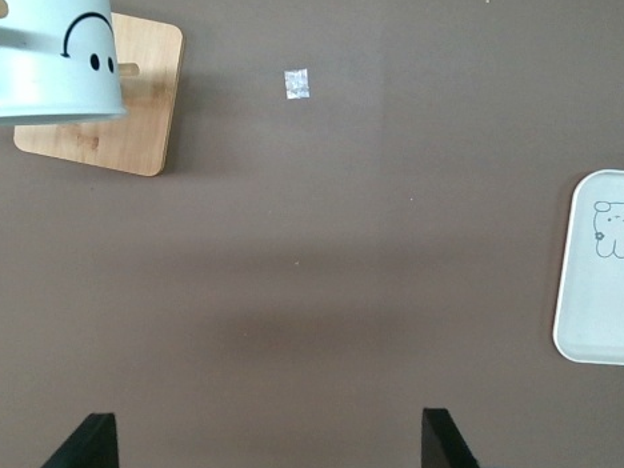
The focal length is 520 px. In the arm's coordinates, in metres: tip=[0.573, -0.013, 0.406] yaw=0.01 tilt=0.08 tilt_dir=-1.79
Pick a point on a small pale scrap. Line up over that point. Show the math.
Small pale scrap: pixel (298, 83)
Going straight down, the gripper lands at: (302, 222)
Gap right in the image ≈ -0.001 m
Gap up in the image ≈ 0.150 m
Image right, in the arm's axes = (cos(yaw), sin(yaw)) = (cos(0.01), sin(0.01)) = (1.000, 0.010)
Image up, in the arm's axes = (-sin(yaw), cos(yaw)) = (-0.010, 1.000)
Move = gap right · image right + gap up · image up = -0.001 · (1.000, 0.010) + 0.150 · (-0.010, 1.000) = (-0.003, 0.150) m
Target = tip + move = (0.573, -0.013) + (-0.003, 0.150) = (0.570, 0.137) m
Length of the move = √((-0.003)² + 0.150²) = 0.150 m
Lined up to begin with (within 0.02 m)? 0.150 ≥ 0.02, so no
